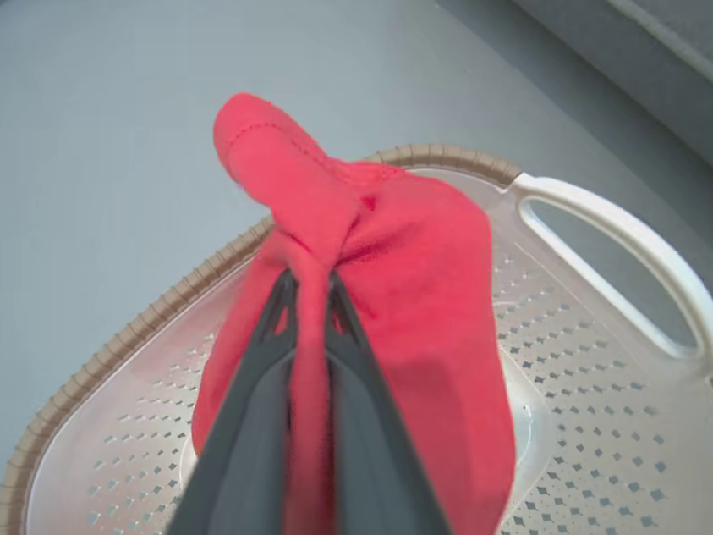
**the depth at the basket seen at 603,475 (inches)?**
10.4 in, roughly.

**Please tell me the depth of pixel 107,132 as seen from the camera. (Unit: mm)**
Its depth is about 408 mm.

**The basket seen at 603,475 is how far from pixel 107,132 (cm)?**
Close to 51.2 cm.

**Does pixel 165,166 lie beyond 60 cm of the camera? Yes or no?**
No

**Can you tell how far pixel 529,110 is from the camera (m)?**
Pixel 529,110 sits about 0.409 m away.

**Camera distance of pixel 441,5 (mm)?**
It's roughly 448 mm from the lens.

